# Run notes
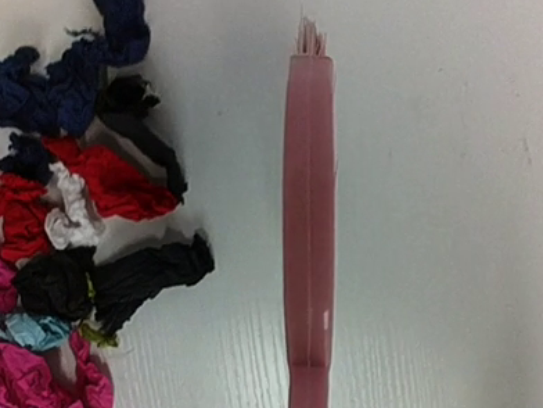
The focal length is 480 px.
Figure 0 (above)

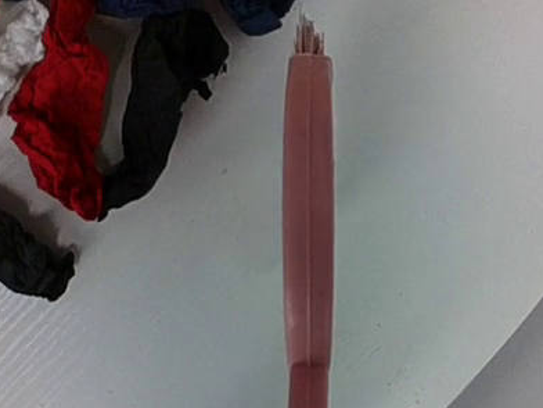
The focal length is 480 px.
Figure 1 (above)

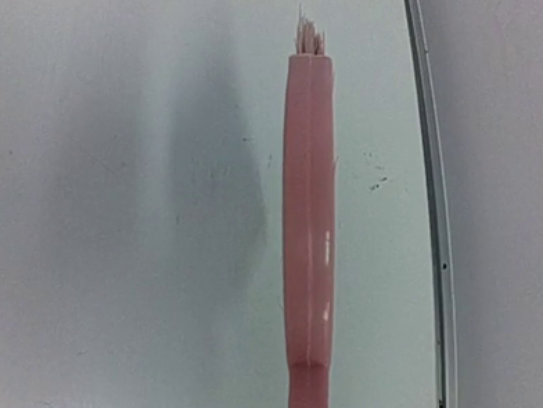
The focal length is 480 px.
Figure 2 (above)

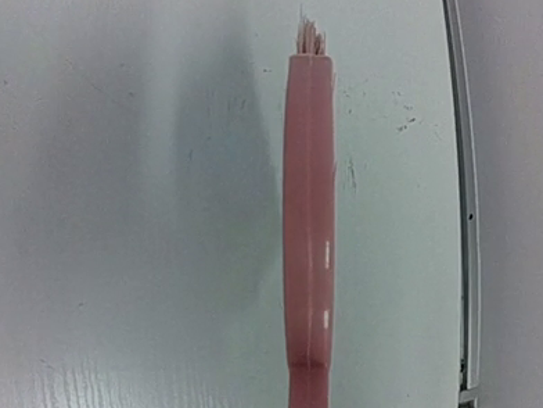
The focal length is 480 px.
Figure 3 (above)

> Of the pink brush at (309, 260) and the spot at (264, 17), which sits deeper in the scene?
spot at (264, 17)
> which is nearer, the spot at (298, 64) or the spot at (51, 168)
spot at (298, 64)
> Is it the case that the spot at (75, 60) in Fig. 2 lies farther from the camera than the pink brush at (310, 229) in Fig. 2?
Yes
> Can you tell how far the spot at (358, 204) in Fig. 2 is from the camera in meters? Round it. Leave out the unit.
0.33
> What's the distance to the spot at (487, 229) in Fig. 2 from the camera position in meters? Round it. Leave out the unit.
0.34
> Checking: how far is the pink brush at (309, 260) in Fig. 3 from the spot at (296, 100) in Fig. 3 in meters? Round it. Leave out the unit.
0.03
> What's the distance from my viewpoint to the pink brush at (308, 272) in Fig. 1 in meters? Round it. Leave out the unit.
0.09
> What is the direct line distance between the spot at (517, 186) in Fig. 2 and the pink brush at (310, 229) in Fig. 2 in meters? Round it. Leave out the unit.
0.29
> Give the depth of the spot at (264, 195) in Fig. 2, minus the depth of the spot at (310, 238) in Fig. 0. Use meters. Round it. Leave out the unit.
0.22
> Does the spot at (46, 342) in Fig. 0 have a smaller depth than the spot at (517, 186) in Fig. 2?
Yes
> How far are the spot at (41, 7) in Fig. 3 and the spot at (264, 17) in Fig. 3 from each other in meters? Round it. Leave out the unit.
0.13
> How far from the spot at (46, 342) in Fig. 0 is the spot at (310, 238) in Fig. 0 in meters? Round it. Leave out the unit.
0.25
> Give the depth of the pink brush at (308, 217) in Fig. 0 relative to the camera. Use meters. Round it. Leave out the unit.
0.09
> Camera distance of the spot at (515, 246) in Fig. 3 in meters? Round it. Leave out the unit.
0.32
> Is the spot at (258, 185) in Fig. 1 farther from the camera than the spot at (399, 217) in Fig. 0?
No
